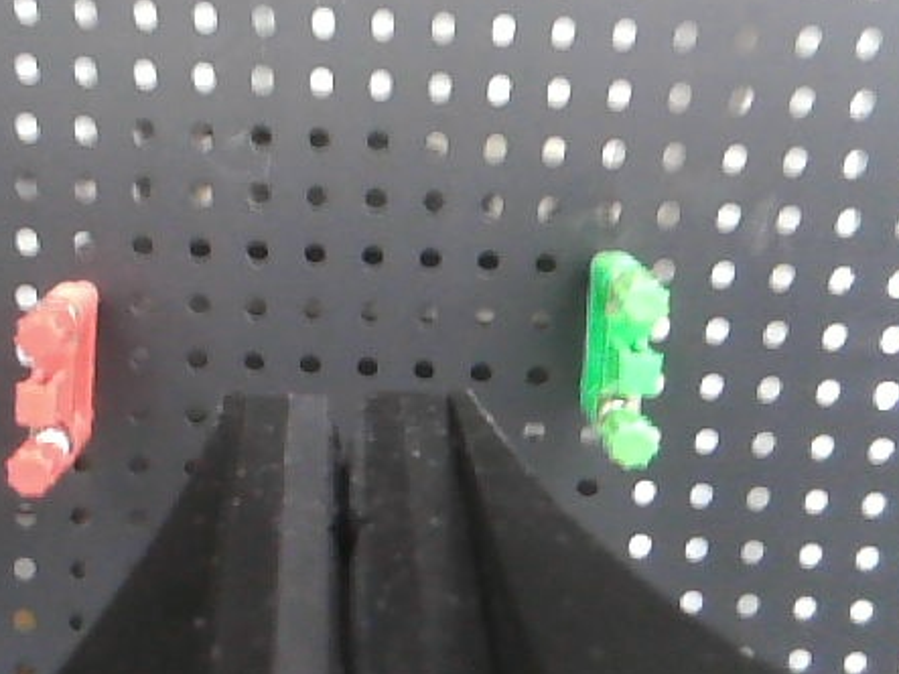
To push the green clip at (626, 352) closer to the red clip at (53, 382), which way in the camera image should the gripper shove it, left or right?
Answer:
left
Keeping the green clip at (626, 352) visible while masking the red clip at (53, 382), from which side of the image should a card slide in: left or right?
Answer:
left
